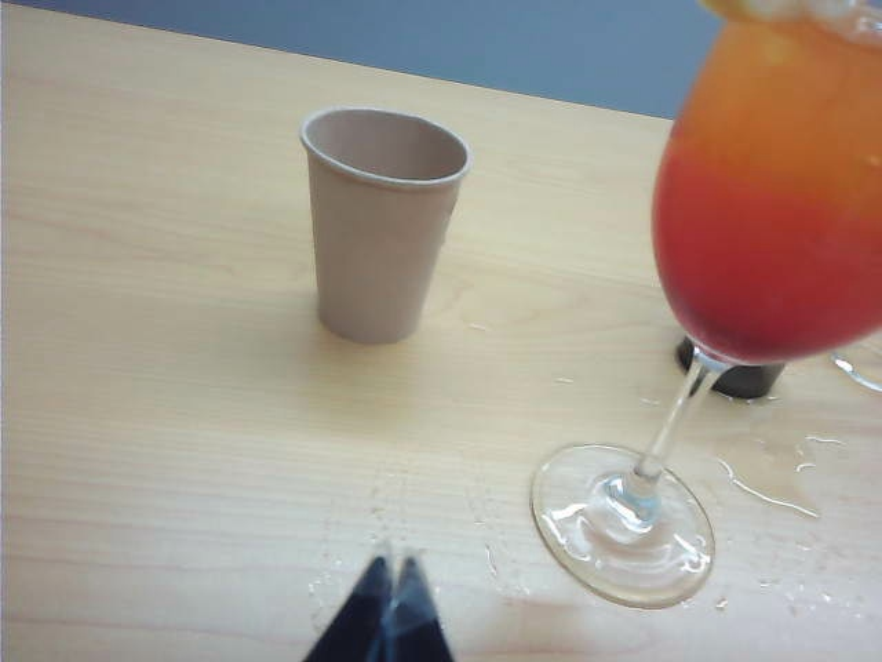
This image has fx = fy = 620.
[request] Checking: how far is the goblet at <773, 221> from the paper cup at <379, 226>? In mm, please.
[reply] 157
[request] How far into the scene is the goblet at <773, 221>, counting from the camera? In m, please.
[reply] 0.14
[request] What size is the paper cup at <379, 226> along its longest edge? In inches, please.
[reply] 4
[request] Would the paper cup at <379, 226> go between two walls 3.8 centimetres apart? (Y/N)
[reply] N
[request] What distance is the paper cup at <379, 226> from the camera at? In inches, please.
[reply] 10
